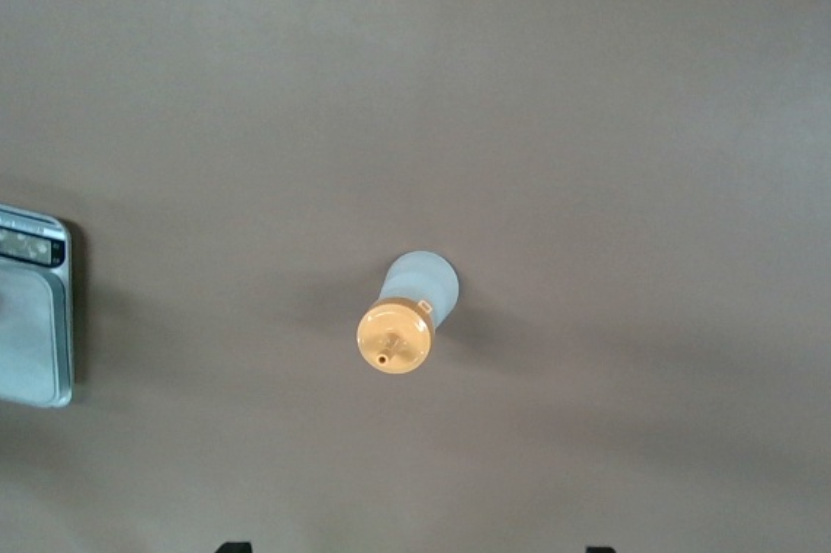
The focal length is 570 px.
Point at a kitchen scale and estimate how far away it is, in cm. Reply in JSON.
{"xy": [29, 305], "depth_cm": 54.3}
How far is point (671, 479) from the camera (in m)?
0.600
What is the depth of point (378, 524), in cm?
64.8
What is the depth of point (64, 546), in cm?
69.3
